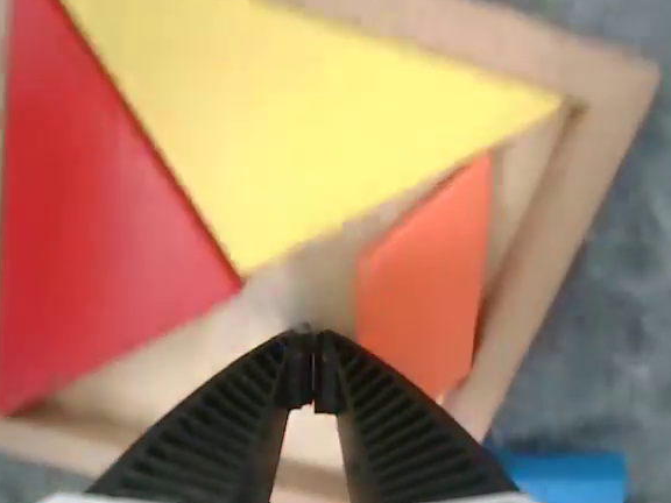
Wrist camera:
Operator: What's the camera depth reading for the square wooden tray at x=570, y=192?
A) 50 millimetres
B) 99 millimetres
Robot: B
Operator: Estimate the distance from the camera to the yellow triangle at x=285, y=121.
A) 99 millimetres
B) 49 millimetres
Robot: A
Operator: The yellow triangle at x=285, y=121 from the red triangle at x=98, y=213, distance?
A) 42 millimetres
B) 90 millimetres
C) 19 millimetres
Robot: A
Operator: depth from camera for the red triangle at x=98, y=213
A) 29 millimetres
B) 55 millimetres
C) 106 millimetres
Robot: C
